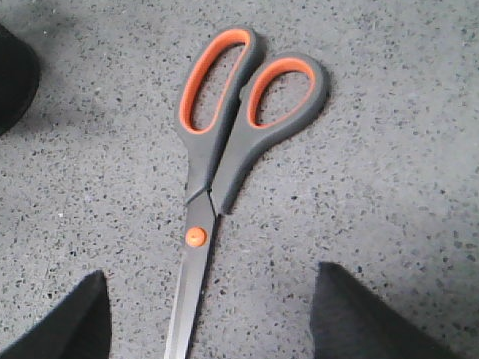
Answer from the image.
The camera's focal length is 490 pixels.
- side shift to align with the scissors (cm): right: 0.7
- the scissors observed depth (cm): 25.6
